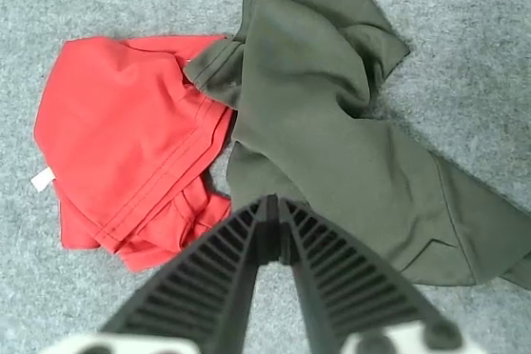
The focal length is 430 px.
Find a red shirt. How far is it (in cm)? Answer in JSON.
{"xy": [124, 143], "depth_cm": 31.9}
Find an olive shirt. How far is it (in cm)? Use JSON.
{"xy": [333, 123], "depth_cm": 25.5}
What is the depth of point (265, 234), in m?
0.116
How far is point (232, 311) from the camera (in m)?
0.086
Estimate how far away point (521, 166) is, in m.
0.286
